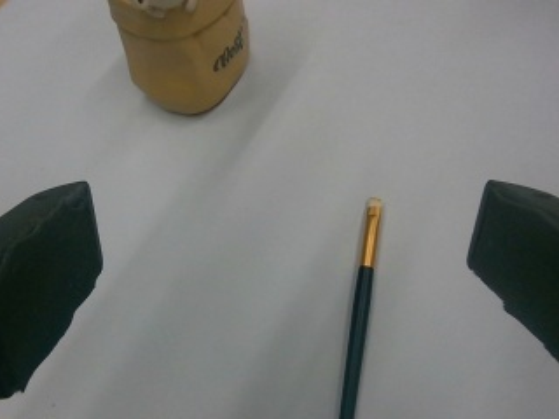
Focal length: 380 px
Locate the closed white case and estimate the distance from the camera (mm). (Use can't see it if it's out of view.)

can't see it

Tell me: the spot at pixel (140,49) or the spot at pixel (273,58), which is nearer the camera?

the spot at pixel (140,49)

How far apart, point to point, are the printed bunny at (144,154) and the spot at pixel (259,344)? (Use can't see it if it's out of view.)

can't see it

is the brush behind the spot at pixel (58,91) depth-wise
(Use can't see it if it's out of view.)

no

